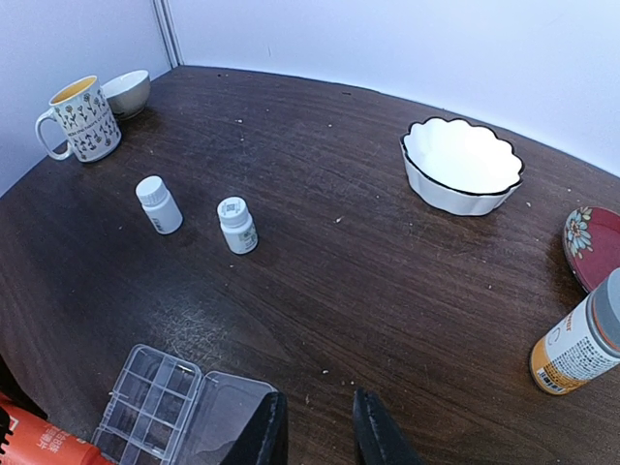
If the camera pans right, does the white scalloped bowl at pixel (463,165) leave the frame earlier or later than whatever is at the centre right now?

Later.

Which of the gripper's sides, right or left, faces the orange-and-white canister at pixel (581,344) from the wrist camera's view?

Right.

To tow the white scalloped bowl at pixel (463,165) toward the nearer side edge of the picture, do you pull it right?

Yes.

